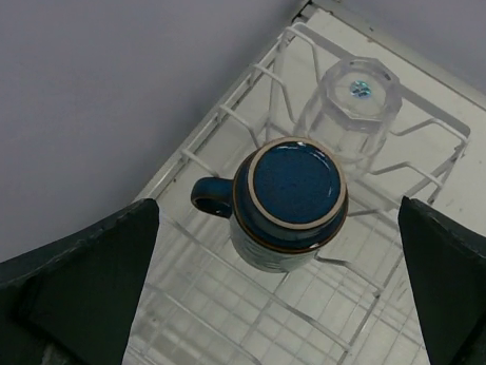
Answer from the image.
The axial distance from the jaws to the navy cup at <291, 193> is 43 millimetres.
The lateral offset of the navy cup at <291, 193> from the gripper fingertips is 5 millimetres right.
